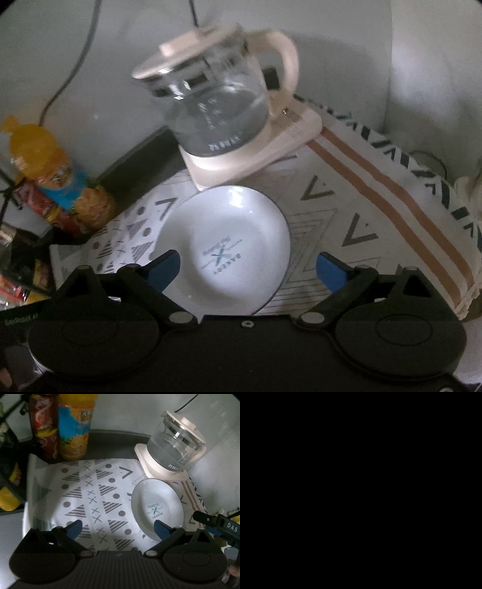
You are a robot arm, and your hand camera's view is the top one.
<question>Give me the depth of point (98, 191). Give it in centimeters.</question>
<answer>The camera is 36 cm from point (98, 191).</answer>
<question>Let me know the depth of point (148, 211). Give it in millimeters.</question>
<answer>Its depth is about 357 mm.</answer>
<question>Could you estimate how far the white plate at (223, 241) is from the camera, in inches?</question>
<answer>Around 11 in.</answer>
